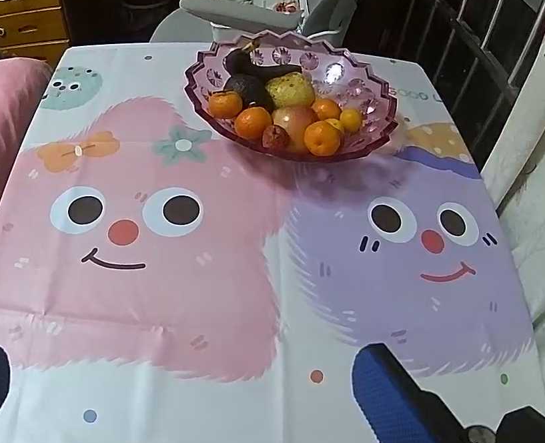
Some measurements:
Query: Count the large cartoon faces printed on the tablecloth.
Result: Two
Query: which is deeper point <87, 13> or the cartoon tablecloth at pixel <179, 286>
Result: point <87, 13>
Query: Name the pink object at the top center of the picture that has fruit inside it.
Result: A bowl
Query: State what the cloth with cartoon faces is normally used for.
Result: Covering a table
Query: Find the real distance, not the image one, between point <481, 419> and point <90, 249>. Give it in cm.
Result: roughly 46.7 cm
Query: Straight-line distance, the point at pixel <287, 87> to point <87, 13> (cm)?
Result: roughly 138.5 cm
Query: Between the cartoon tablecloth at pixel <179, 286> and the point at pixel <247, 87>, what's the distance (cm)?
Result: roughly 25.9 cm
